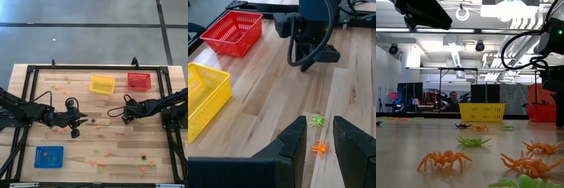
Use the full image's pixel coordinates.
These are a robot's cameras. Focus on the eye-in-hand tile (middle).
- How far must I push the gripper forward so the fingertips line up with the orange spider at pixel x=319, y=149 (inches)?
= 5.9
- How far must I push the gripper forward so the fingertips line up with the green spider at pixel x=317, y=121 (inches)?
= 7.8
